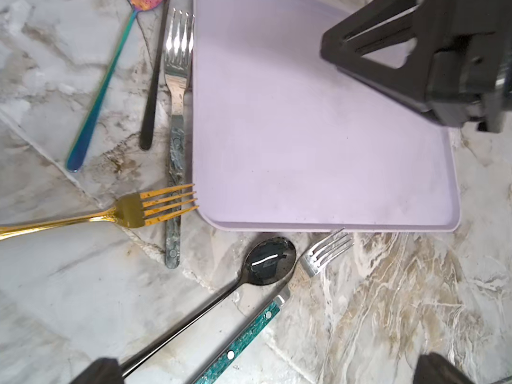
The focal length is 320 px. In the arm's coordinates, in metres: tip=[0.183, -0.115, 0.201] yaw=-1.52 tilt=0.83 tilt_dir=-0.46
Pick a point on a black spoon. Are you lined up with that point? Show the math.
Black spoon: at (268, 263)
Going straight down, the gripper lands at: (158, 308)
Offset right in the picture ≈ 0.095 m
Offset up in the picture ≈ 0.033 m
Picture right, in the arm's axes = (cos(yaw), sin(yaw)) = (cos(-1.52), sin(-1.52)) = (0.051, -0.999)
Picture up, in the arm's axes = (-sin(yaw), cos(yaw)) = (0.999, 0.051)
Move = offset right · picture right + offset up · picture up = 0.095 · (0.051, -0.999) + 0.033 · (0.999, 0.051) = (0.038, -0.093) m
New position = tip + move = (0.183, -0.115) + (0.038, -0.093) = (0.221, -0.208) m
Distance to move = √(0.038² + (-0.093)²) = 0.100 m
Lined up (within 0.02 m)? 0.100 ≥ 0.02, so no
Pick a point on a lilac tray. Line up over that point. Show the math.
Lilac tray: at (312, 157)
Going straight down, the gripper lands at: (158, 308)
Offset right in the picture ≈ 0.153 m
Offset up in the picture ≈ 0.143 m
Picture right, in the arm's axes = (cos(yaw), sin(yaw)) = (cos(-1.52), sin(-1.52)) = (0.051, -0.999)
Picture up, in the arm's axes = (-sin(yaw), cos(yaw)) = (0.999, 0.051)
Move = offset right · picture right + offset up · picture up = 0.153 · (0.051, -0.999) + 0.143 · (0.999, 0.051) = (0.151, -0.146) m
New position = tip + move = (0.183, -0.115) + (0.151, -0.146) = (0.334, -0.261) m
Distance to move = √(0.151² + (-0.146)²) = 0.210 m
Lined up to begin with (within 0.02 m)? 0.210 ≥ 0.02, so no
